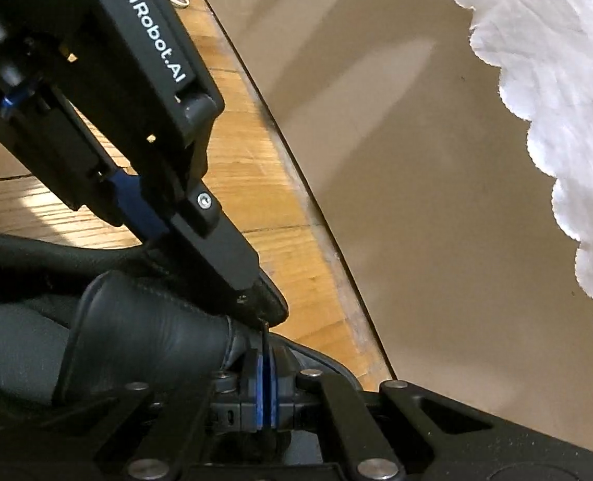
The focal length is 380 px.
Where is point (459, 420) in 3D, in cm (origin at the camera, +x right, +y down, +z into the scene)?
(3.6, 3.8, 7.2)

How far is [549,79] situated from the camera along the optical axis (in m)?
0.167

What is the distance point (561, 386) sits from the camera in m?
0.198

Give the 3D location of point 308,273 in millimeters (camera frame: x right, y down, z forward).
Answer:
(10, 28, 322)

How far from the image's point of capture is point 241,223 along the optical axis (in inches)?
12.24

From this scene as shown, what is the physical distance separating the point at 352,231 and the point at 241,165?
0.375ft

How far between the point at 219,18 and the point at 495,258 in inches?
17.17

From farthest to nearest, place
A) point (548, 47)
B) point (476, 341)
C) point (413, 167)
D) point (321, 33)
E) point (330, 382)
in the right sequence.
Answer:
point (321, 33)
point (413, 167)
point (476, 341)
point (548, 47)
point (330, 382)

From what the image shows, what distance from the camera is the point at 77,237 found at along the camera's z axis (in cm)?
23.3

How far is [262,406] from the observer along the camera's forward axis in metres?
0.101

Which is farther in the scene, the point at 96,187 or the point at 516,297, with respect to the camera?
the point at 516,297

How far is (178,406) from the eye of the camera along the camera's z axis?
0.259 ft

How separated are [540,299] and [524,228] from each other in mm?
46

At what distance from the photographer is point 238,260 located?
0.455 feet

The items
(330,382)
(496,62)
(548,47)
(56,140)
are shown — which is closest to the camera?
(330,382)

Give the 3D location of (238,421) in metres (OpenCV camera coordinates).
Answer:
(-0.015, 0.048, 0.095)

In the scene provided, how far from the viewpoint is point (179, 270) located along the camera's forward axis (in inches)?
5.41

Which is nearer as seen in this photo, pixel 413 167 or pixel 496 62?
pixel 496 62

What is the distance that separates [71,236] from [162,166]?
0.171m

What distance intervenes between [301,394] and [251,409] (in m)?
0.015

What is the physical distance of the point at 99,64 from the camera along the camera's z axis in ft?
0.263

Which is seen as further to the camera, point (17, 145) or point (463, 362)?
point (463, 362)

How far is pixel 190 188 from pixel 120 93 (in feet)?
0.124
